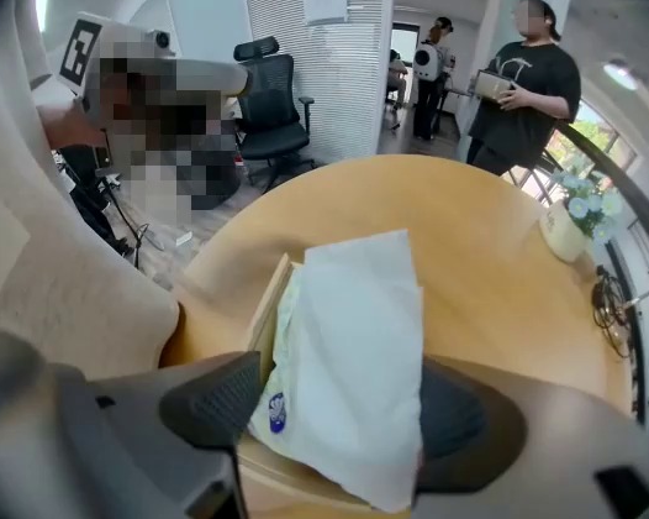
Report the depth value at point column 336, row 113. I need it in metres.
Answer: 1.247
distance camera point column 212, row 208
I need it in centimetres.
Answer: 146.1
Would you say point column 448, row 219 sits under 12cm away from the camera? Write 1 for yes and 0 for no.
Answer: 0
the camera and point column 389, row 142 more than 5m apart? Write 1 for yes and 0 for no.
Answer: 0
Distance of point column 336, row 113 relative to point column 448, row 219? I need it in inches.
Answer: 57.2
